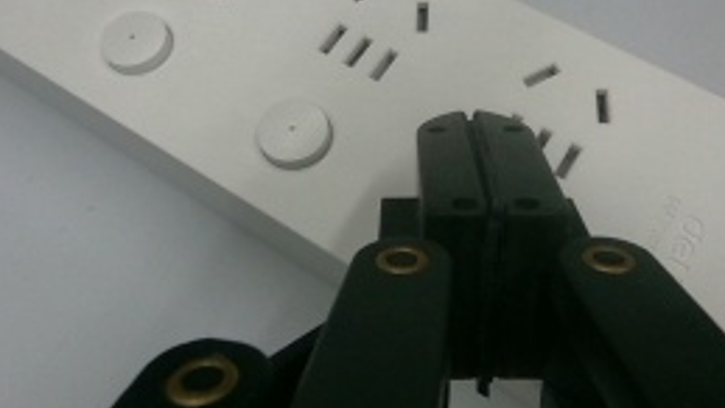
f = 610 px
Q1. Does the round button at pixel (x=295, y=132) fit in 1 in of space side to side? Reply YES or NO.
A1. YES

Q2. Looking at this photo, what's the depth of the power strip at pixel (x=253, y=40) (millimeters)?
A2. Approx. 129 mm

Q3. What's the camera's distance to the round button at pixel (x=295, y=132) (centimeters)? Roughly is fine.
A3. Approx. 12 cm

